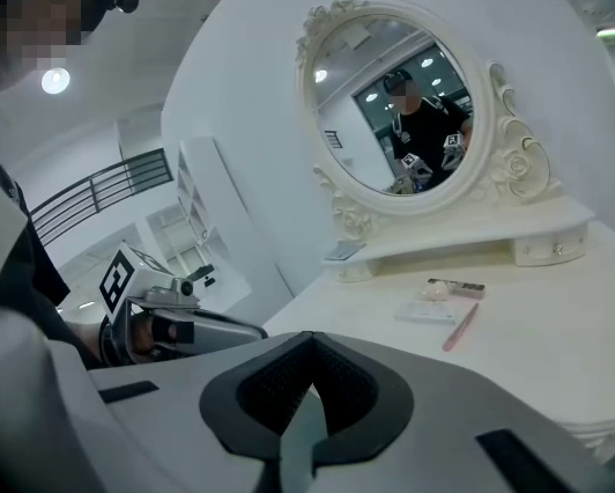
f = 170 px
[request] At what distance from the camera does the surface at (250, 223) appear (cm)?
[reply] The surface at (250, 223) sits about 118.8 centimeters away.
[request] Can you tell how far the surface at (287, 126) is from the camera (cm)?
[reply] 65.3 centimeters from the camera.
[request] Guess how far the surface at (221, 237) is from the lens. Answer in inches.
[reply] About 42.0 inches.
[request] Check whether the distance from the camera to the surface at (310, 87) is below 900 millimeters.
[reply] Yes.
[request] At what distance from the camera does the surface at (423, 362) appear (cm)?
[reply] Looks like 6.2 centimeters.
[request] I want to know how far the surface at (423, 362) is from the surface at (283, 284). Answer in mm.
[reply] Roughly 1256 millimeters in a straight line.
